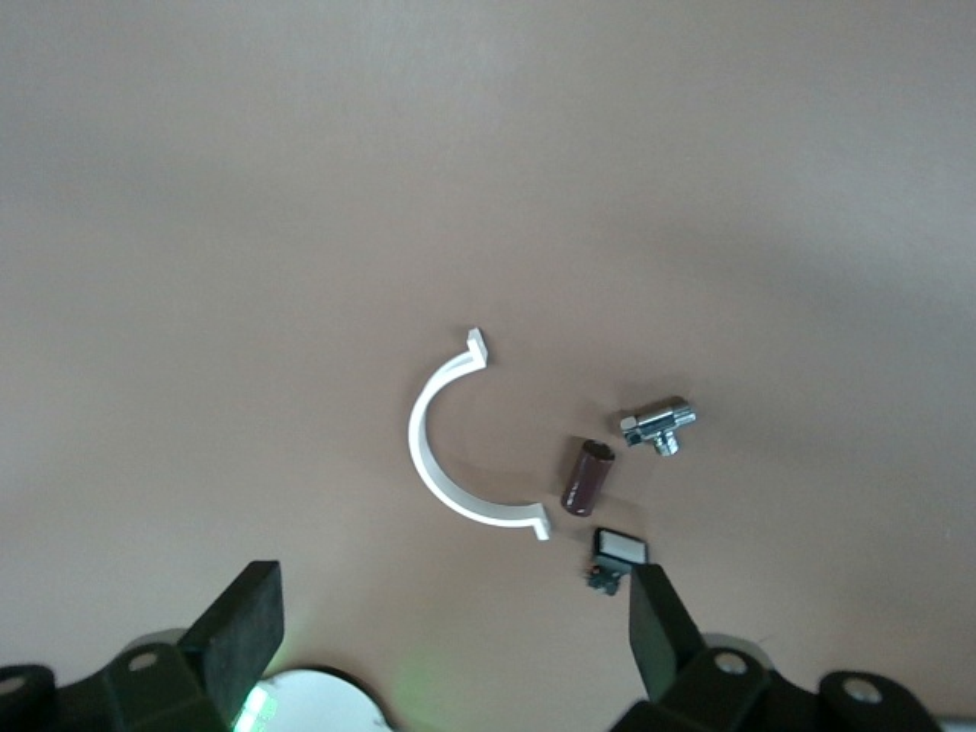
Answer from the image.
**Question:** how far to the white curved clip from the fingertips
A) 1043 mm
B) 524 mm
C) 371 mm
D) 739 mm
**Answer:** C

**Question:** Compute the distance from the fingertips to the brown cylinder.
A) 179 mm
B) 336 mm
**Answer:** B

